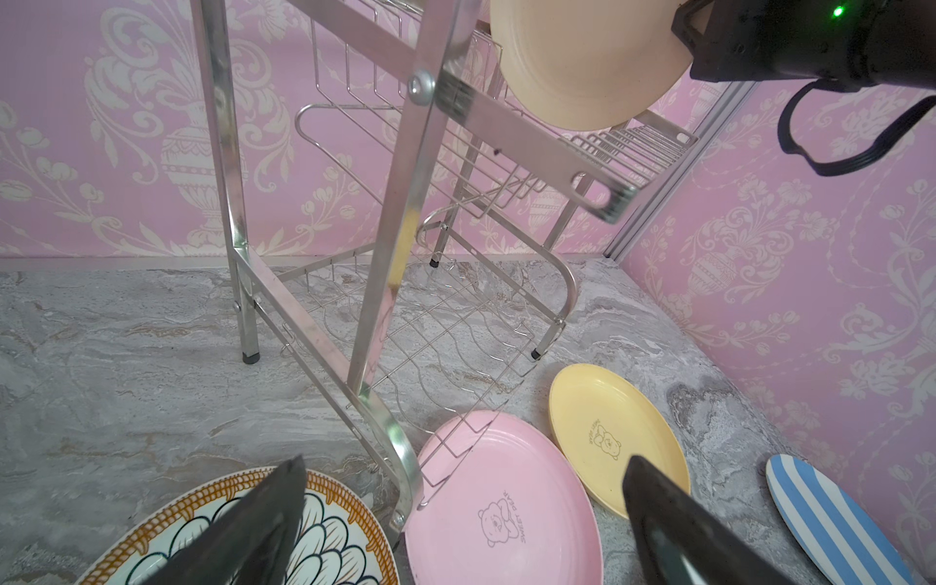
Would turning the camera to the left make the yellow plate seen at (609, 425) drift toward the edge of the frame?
yes

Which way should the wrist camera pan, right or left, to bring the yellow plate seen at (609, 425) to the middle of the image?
right

